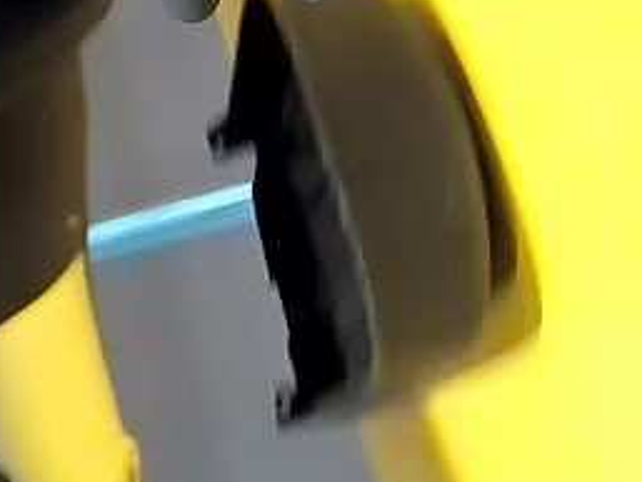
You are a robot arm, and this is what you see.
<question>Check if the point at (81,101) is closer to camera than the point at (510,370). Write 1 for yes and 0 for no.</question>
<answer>1</answer>
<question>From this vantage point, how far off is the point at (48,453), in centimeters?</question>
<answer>10.3</answer>
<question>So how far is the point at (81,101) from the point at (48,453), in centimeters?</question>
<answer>5.3</answer>
